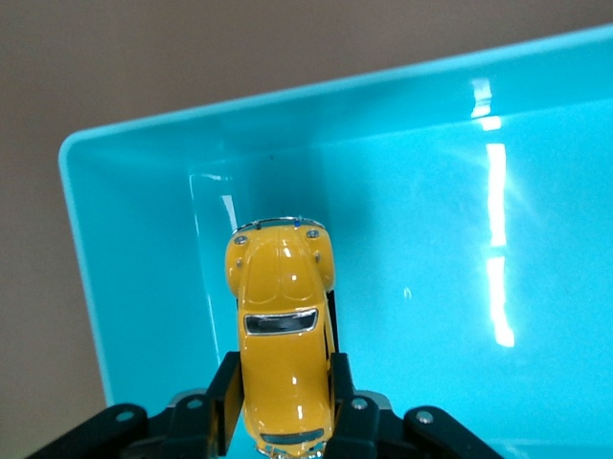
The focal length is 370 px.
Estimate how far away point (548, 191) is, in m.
0.225
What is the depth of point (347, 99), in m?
0.167
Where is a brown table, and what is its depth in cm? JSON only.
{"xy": [145, 67], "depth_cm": 26.8}
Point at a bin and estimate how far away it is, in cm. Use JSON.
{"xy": [135, 288], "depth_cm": 21.9}
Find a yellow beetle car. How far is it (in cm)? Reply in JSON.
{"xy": [280, 330], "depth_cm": 14.0}
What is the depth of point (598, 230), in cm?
22.2
